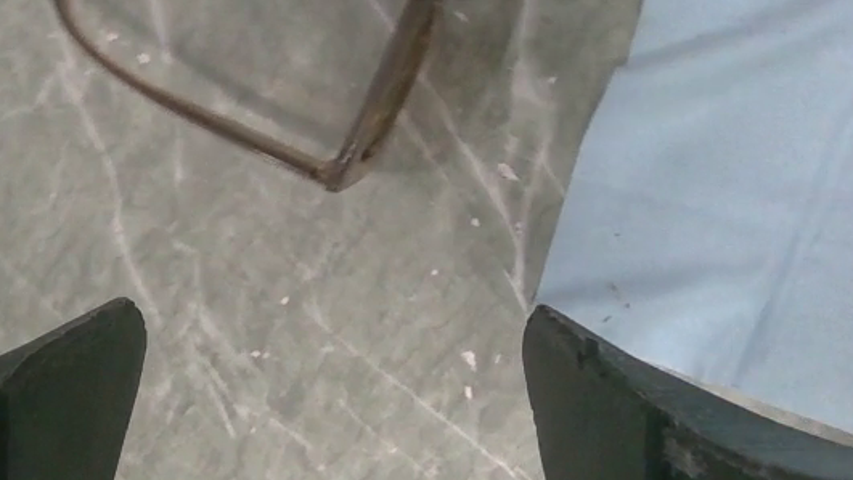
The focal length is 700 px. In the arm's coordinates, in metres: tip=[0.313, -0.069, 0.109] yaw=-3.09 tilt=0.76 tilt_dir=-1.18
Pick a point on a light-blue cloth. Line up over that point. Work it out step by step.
Light-blue cloth: pixel (797, 248)
Where the gripper would land: (427, 236)
Gap right in the picture ≈ 0.113 m
Gap up in the picture ≈ 0.004 m
Picture right, in the arm's axes = (cos(yaw), sin(yaw)) = (cos(-3.09), sin(-3.09)) = (-0.999, -0.052)
Picture up, in the arm's axes = (-sin(yaw), cos(yaw)) = (0.052, -0.999)
Move = gap right × picture right + gap up × picture up = 0.113 × (-0.999, -0.052) + 0.004 × (0.052, -0.999) = (-0.113, -0.010) m
New position = tip + move = (0.313, -0.069) + (-0.113, -0.010) = (0.200, -0.079) m
Length of the move = √((-0.113)² + (-0.010)²) = 0.113 m
Lined up before the move (within 0.02 m)? 0.113 ≥ 0.02, so no
